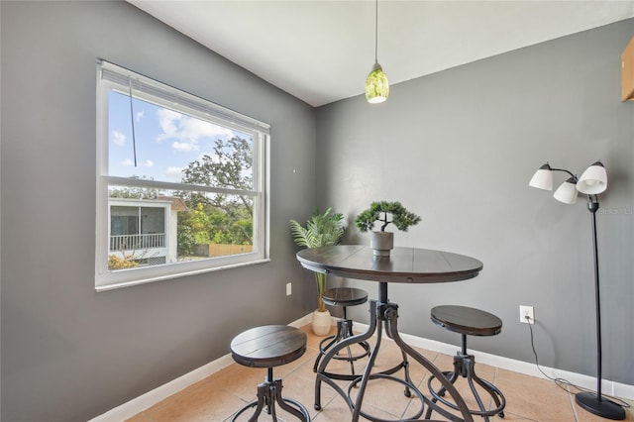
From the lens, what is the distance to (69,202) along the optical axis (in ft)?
4.85

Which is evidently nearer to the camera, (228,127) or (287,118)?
(228,127)

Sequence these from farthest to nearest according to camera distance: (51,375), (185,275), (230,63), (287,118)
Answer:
(287,118)
(230,63)
(185,275)
(51,375)

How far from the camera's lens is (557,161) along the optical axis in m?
2.09

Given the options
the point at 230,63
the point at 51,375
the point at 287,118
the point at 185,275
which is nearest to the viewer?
the point at 51,375

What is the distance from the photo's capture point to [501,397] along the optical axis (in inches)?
65.0

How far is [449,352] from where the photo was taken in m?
2.44

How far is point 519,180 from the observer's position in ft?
7.27

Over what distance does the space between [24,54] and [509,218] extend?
10.6 ft

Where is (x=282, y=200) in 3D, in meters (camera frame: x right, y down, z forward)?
(-0.36, -0.11, 2.90)

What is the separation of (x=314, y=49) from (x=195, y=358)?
8.38 ft

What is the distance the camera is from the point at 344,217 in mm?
3115

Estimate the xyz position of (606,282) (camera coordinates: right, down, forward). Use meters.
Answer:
(2.02, 0.50, 1.92)

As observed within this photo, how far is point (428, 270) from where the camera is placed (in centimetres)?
122

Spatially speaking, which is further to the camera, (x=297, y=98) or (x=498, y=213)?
(x=297, y=98)

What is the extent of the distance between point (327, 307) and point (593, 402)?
2.18m

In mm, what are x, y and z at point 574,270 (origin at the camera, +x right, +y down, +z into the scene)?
(1883, 439, 2023)

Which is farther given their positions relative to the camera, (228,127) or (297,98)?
(297,98)

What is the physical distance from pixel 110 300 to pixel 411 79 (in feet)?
9.87

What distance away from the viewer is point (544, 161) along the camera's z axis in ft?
6.98

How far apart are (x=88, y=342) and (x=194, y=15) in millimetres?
2095

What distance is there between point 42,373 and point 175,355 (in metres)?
0.70

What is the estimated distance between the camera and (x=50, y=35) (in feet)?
4.65
